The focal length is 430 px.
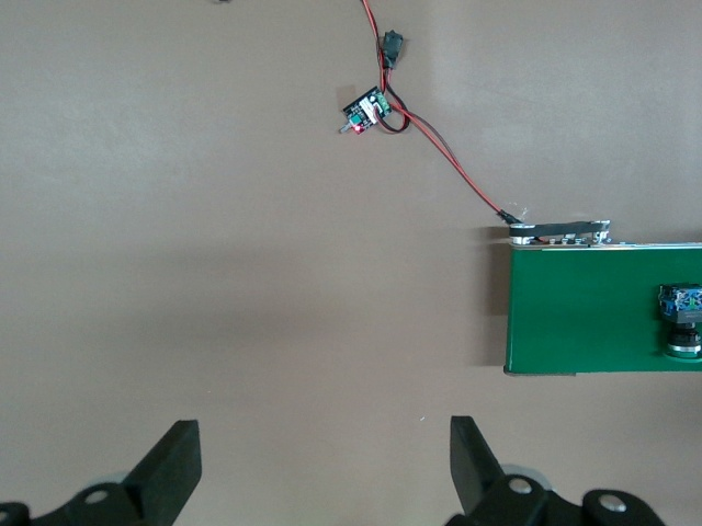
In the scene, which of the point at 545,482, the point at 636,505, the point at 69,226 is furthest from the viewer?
the point at 545,482

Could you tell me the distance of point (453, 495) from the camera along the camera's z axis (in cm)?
62.1

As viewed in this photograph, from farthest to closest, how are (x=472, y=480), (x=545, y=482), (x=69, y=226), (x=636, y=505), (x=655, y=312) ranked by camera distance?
(x=545, y=482) → (x=69, y=226) → (x=655, y=312) → (x=472, y=480) → (x=636, y=505)

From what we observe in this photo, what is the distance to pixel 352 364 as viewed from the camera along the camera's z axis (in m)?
0.584

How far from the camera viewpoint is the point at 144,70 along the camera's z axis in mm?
516

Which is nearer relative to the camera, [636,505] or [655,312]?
[636,505]

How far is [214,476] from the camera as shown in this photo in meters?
0.631

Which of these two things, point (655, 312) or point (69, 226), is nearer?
point (655, 312)

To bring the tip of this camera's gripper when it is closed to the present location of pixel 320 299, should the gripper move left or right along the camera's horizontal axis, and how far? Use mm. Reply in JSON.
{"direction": "left", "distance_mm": 35}

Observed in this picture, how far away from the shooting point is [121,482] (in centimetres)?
11.6

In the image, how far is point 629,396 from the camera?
22.69 inches

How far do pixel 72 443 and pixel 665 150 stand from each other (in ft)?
2.957

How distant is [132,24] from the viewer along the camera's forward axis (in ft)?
1.658

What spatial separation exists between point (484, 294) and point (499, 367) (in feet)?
0.351

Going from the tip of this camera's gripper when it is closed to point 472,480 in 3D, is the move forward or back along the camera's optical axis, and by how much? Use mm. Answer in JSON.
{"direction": "back", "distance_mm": 43}

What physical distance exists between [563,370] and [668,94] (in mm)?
348

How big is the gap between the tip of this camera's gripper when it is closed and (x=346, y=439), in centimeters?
48.1

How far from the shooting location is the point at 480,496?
0.113 m

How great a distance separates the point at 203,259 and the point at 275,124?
0.199 meters

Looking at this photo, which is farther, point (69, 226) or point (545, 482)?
point (545, 482)

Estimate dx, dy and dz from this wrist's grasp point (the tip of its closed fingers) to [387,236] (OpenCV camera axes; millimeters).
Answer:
(53, -103, 381)

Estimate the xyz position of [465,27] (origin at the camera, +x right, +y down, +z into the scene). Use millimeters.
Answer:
(129, -279, 490)

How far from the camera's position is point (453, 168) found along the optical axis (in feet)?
1.719

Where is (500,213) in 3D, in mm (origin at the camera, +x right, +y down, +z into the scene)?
(182, -68, 530)

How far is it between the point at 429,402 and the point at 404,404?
1.39 inches

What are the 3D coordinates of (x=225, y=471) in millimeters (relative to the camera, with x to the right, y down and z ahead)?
(-192, 304, 628)

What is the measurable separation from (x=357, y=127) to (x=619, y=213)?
34.3cm
